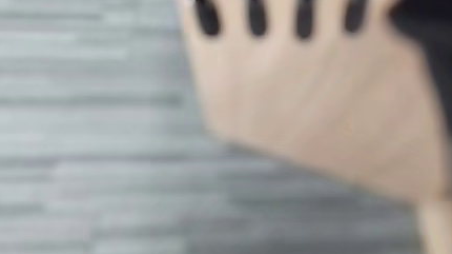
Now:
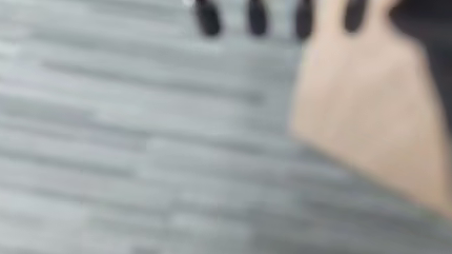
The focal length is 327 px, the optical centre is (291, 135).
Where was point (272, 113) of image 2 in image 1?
[191, 115]
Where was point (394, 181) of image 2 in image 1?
[323, 166]
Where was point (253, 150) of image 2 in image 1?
[175, 157]
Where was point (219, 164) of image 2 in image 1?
[139, 180]
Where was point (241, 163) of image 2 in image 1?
[163, 174]
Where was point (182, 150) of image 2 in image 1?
[94, 171]
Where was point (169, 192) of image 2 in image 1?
[86, 219]
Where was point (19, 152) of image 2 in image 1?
out of view
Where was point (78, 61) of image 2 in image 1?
out of view
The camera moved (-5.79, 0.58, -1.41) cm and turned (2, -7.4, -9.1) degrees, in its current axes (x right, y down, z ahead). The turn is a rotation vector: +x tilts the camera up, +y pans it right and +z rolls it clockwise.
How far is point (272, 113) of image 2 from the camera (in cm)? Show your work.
Same point in image 1: (191, 115)
Lens distortion: small
With the camera's turn undone = (191, 115) rotated by (-2, 7.4, 9.1) degrees = (239, 115)
Shift in x = 239 - 272 = -33 px
Pixels from centre = 239 - 291 = -52 px
Depth = (focal length * move right - pixels from centre * move ahead) / shift = (327 * (-5.79) - (-52) * (-1.41)) / (-33) = (-1893.33 - 73.32) / (-33) = -1966.65 / (-33) = 59.6 cm
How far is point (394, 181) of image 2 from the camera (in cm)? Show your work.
Same point in image 1: (323, 166)
Lens distortion: small
With the camera's turn undone = (323, 166) rotated by (-2, 7.4, 9.1) degrees = (360, 186)
Shift in x = 360 - 394 = -34 px
Pixels from centre = 360 - 291 = 69 px
Depth = (focal length * move right - pixels from centre * move ahead) / shift = (327 * (-5.79) - 69 * (-1.41)) / (-34) = (-1893.33 - (-97.29)) / (-34) = -1796.04 / (-34) = 52.8 cm
